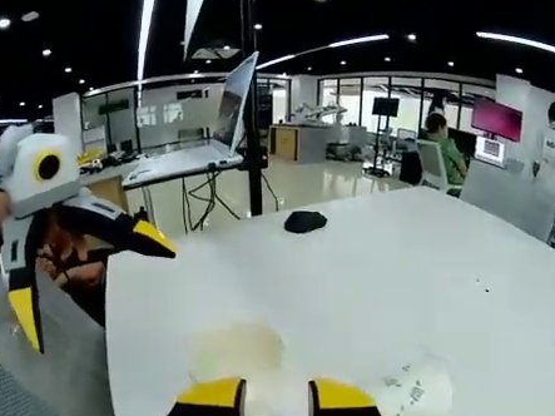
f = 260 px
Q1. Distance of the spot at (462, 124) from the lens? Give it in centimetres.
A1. It's roughly 433.9 cm from the lens.

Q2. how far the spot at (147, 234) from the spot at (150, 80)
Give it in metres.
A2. Around 6.278 m, point to point.

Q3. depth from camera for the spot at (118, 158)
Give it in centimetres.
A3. Roughly 181.6 cm.

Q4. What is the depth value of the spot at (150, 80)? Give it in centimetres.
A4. Around 502.4 cm.

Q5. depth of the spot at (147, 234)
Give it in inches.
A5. 9.1 in, roughly.

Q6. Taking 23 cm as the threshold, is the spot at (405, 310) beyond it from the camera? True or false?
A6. true

